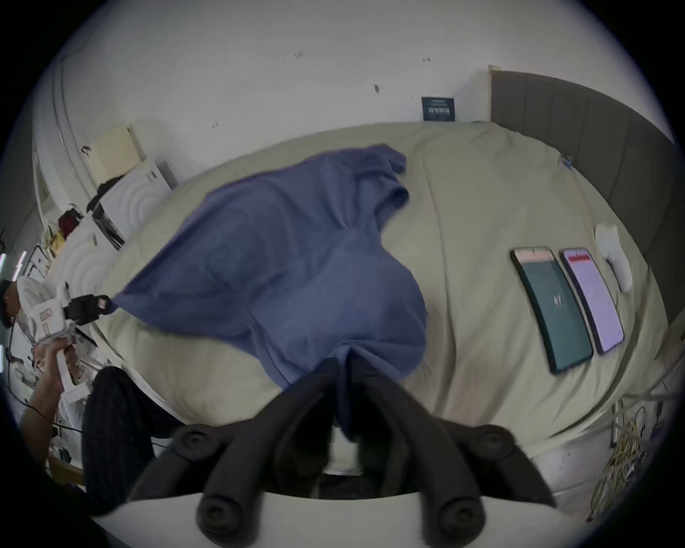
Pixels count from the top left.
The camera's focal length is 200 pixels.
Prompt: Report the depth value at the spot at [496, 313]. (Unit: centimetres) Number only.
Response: 16.6

